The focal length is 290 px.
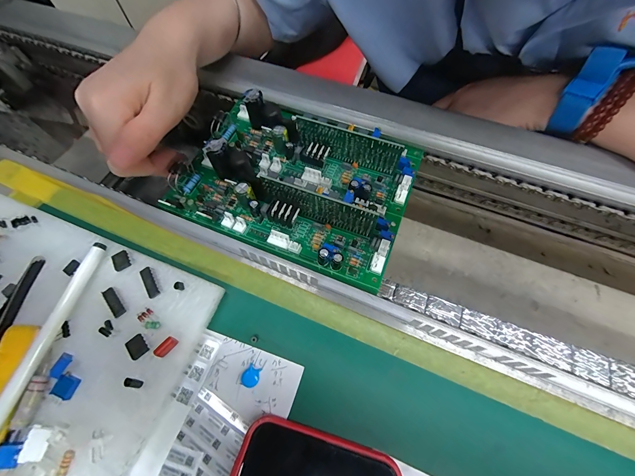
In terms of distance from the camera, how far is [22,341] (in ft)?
0.523

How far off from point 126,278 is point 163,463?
10.2 centimetres

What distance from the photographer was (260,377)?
0.533ft

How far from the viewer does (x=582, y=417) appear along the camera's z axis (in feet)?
0.469

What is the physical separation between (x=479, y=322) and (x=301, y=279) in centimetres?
19.5

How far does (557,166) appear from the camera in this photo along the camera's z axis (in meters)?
0.225

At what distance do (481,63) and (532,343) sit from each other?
0.856 feet

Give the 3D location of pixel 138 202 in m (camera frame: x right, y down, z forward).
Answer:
(-0.137, -0.027, 0.220)

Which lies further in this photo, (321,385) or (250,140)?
(250,140)

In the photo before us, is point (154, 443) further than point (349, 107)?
No

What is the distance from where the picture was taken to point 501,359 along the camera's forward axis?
0.164 m

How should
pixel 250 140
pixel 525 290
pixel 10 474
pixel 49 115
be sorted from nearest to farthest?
pixel 10 474, pixel 250 140, pixel 525 290, pixel 49 115

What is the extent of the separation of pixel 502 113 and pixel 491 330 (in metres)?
0.201

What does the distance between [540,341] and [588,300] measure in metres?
0.078

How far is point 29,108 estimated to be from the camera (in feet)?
1.362

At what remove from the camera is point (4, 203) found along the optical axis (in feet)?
0.652

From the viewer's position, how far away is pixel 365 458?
137mm

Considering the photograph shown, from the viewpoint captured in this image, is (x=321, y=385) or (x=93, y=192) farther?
(x=93, y=192)

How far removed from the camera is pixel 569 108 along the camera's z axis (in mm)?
219

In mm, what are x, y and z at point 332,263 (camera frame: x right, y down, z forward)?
(10, 18, 201)

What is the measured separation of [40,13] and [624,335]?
0.720 meters

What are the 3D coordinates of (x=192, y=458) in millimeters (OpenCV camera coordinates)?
(-63, 111, 144)

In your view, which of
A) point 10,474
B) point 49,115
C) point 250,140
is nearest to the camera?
point 10,474
